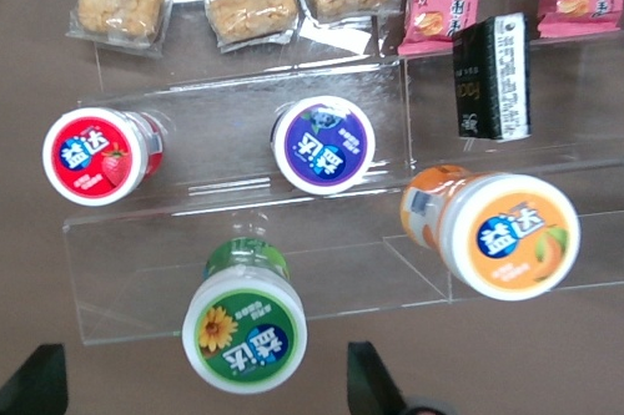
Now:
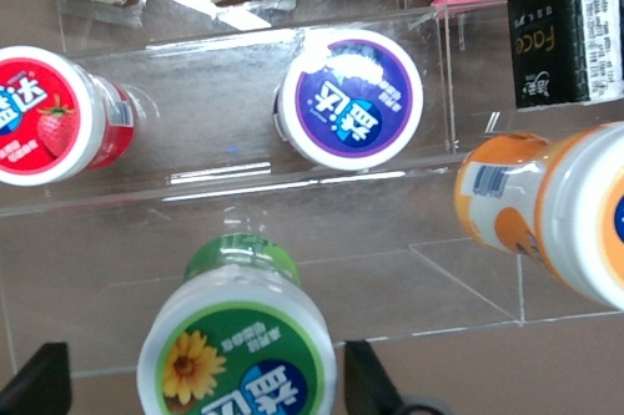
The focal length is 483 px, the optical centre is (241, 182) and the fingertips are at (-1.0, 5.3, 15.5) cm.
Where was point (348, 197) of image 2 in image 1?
[324, 211]
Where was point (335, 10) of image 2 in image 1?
[321, 48]
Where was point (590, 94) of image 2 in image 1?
[503, 134]
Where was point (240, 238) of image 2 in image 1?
[245, 242]
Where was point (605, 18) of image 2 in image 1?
[514, 79]
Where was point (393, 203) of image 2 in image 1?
[357, 215]
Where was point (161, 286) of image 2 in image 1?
[187, 275]
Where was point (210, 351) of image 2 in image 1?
[228, 318]
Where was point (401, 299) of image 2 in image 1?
[363, 283]
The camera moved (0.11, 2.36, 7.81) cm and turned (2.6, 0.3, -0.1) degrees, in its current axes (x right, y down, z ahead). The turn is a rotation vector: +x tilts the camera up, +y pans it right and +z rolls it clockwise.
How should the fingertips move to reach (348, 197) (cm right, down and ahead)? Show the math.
In image 1: (324, 211)
Lens distortion: small
With the camera's turn undone = (324, 211) rotated by (-2.6, -0.3, 0.1) degrees = (322, 233)
Shift in y = 233 - 197 = 36 px
Pixels from centre = 233 - 182 = 51 px
Depth = (focal length * move down - pixels from centre * move ahead) / shift = (483 * 2.36 - 51 * 7.81) / 36 = (1139.88 - 398.31) / 36 = 741.57 / 36 = 20.6 cm
Right of the camera = (x - centre x) * depth / focal length = (348 - 241) * 20.6 / 483 = 4.6 cm
Down from the camera = (y - centre y) * depth / focal length = (197 - 182) * 20.6 / 483 = 0.6 cm
Offset = (right, down, depth) - fingertips = (4.6, 0.6, 20.6) - (-1.0, 5.3, 15.5) = (5.6, -4.7, 5.1) cm
Is that point where the fingertips would close? no
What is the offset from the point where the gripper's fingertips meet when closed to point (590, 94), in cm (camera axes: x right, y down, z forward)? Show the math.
In image 1: (503, 134)
Lens distortion: small
With the camera's turn undone = (503, 134) rotated by (-2.6, -0.3, 0.1) degrees = (499, 157)
Shift in x = 499 - 590 = -91 px
Pixels from centre = 499 - 241 = 258 px
Depth = (focal length * move right - pixels from centre * move ahead) / shift = (483 * 0.11 - 258 * 7.81) / (-91) = (53.13 - 2014.98) / (-91) = -1961.85 / (-91) = 21.6 cm
Right of the camera: about 15.9 cm
Down from the camera: about -4.0 cm
Offset = (right, down, depth) - fingertips = (15.9, -4.0, 21.6) - (-1.0, 5.3, 15.5) = (16.9, -9.3, 6.1) cm
Is that point where the fingertips would close? no
